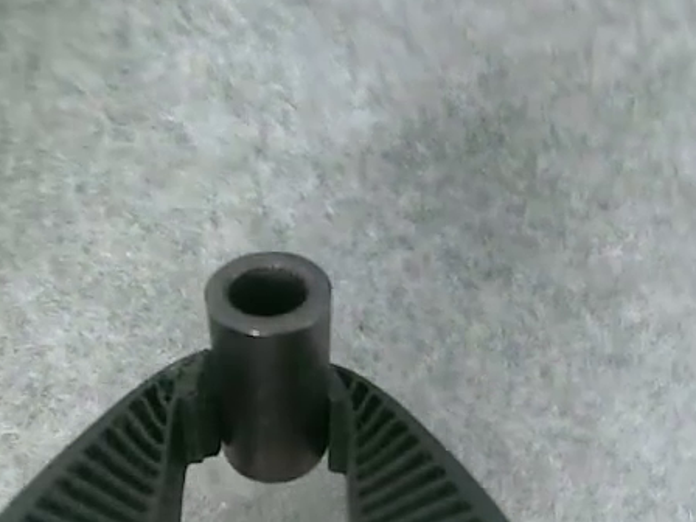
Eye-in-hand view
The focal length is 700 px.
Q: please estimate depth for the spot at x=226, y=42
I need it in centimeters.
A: 28.5 cm or so.
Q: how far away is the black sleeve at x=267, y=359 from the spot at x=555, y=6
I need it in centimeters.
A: Estimated: 24.8 cm.
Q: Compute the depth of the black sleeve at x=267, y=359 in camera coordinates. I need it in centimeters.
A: I'd say 11.2 cm.
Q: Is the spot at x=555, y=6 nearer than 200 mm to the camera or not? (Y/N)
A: N
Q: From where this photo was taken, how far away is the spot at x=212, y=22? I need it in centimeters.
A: Somewhere near 28.5 cm.
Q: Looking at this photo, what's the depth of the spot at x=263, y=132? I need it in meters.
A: 0.284 m.
